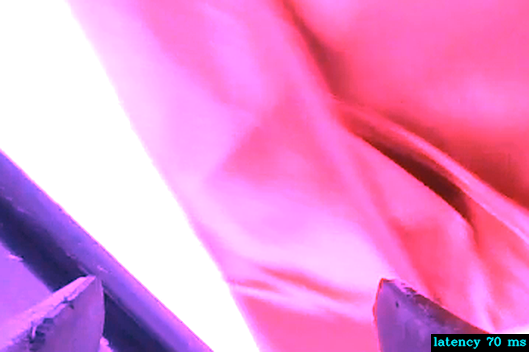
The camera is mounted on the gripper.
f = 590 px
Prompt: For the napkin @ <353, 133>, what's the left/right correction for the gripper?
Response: Right by 0.036 m

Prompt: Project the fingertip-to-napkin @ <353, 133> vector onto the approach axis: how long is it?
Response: 0.054 m

